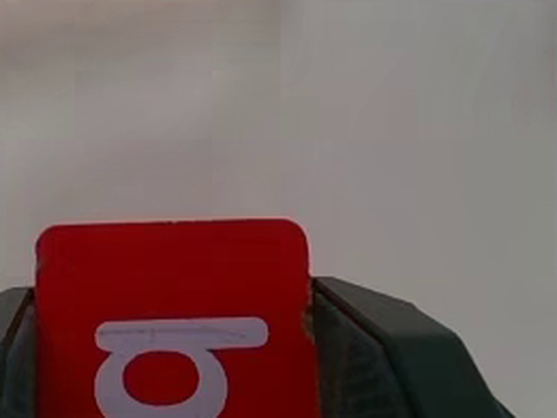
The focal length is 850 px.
1. What's the depth of pixel [142, 54] in this frame?
A. 13.8 cm B. 9.4 cm
A
2. Which one is more in the foreground, pixel [412, 363] or pixel [536, 56]?
A. pixel [412, 363] B. pixel [536, 56]
A
3. how far is pixel [211, 376] from pixel [178, 303] in real life
0.9 cm
4. Give me the depth of pixel [211, 376].
A. 4.6 cm B. 9.4 cm
B
5. Which one is more in the foreground, pixel [58, 20] or pixel [24, 378]?
A. pixel [58, 20] B. pixel [24, 378]
B
6. What's the distance from my viewpoint to pixel [178, 303]?
A. 4.0 cm B. 2.6 cm C. 9.5 cm D. 6.2 cm
C
7. Measure how far pixel [536, 56] and pixel [58, 20] are from each other.
A. 7.9 cm B. 3.7 cm
A
